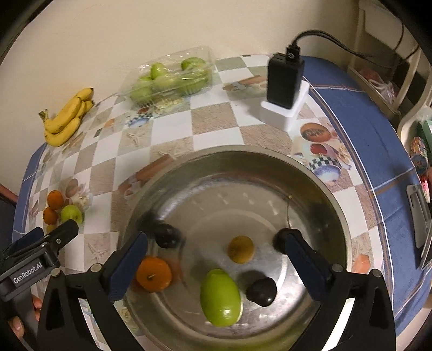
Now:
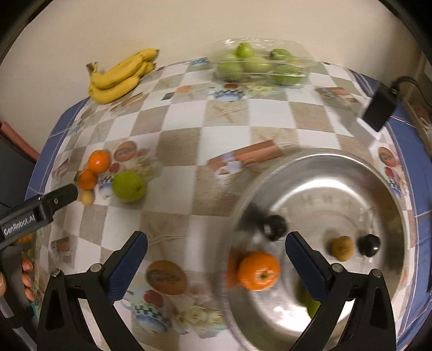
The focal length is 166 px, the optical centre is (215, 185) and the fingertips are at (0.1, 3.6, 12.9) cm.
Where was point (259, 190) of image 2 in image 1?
[140, 204]
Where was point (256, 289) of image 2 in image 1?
[152, 291]
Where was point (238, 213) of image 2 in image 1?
[126, 226]
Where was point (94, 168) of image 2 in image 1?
[52, 206]
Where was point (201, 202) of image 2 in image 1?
[116, 221]
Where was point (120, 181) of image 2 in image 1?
[65, 213]
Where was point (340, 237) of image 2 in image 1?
[235, 237]
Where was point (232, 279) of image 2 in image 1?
[132, 282]
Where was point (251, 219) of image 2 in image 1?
[145, 230]
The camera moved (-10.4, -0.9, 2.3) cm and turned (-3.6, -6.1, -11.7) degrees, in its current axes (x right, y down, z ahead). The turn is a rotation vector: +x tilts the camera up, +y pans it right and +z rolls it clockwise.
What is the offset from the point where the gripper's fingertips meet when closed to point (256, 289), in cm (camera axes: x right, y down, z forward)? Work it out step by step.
Match in image 1: (152, 291)
Lens distortion: too large to triangulate
Depth by eye ~ 12.2 cm
Right of the camera ~ 3.6 cm
Down from the camera ~ 9.2 cm
Offset = (right, down, depth) - fingertips = (3.6, 9.2, 12.2) - (0.1, 3.6, 12.9) = (3.5, 5.6, -0.7) cm
If I closed now, would that point be between the fingertips? no
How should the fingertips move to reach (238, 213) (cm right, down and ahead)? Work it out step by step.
Match in image 1: (126, 226)
Lens distortion: too large to triangulate
Depth by eye ~ 14.2 cm
Right of the camera = (x - centre x) * depth / focal length = (238 - 215) * 14.2 / 166 = 2.0 cm
Down from the camera = (y - centre y) * depth / focal length = (213 - 185) * 14.2 / 166 = 2.4 cm
Offset = (right, down, depth) - fingertips = (2.0, 2.4, 14.2) - (0.1, 3.6, 12.9) = (1.9, -1.2, 1.3) cm
If I closed now, would that point be between the fingertips? no
